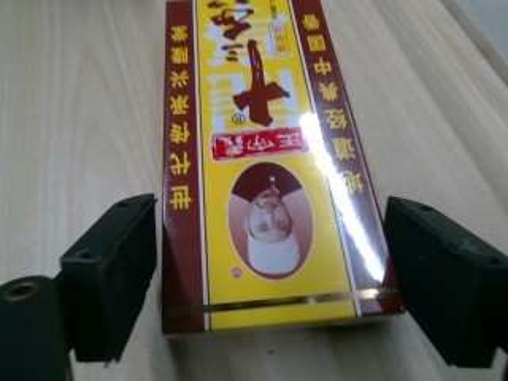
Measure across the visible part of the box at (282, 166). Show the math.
Actual size ≈ 5.5 cm
Opposite edges: (164, 166), (365, 166)
Size in the image = 365 − 164 = 201 px
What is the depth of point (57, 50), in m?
0.15
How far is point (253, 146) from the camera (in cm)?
10.0
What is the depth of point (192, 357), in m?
0.10
